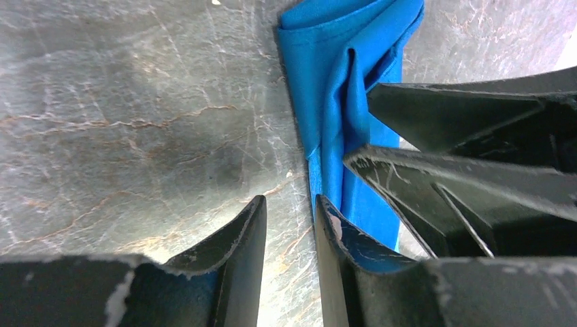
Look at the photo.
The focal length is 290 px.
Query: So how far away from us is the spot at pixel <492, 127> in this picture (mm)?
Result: roughly 137 millimetres
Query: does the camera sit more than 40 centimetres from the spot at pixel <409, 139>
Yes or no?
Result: no
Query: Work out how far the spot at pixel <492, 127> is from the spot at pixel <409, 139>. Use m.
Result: roughly 0.038 metres
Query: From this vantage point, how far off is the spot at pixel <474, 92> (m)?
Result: roughly 0.128 metres
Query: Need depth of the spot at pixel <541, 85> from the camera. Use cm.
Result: roughly 12.4 centimetres
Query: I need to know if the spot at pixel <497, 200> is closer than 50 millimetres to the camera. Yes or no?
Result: no
